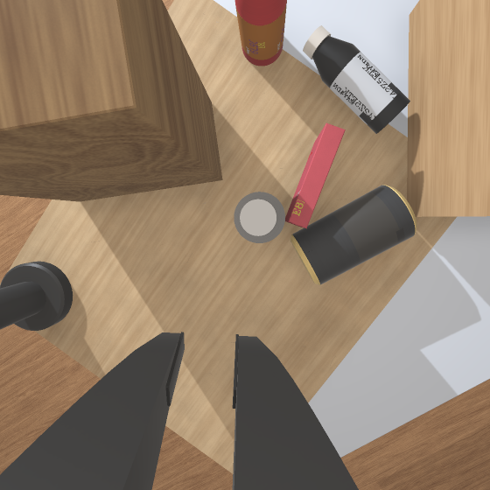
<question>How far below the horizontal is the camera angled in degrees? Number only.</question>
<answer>83</answer>
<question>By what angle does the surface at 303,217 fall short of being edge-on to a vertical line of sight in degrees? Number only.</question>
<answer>90</answer>
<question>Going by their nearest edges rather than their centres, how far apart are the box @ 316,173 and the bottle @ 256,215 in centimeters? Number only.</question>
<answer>0.4</answer>
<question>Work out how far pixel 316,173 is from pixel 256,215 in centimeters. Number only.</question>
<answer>9.2</answer>
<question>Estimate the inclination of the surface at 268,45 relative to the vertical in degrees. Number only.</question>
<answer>0</answer>
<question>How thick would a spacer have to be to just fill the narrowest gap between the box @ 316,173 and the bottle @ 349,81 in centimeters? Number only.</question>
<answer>4.1</answer>
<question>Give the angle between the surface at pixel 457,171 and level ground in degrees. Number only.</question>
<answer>90</answer>
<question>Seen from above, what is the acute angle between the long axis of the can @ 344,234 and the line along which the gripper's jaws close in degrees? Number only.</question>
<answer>32</answer>
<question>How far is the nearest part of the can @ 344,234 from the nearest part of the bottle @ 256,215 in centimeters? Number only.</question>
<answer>1.6</answer>
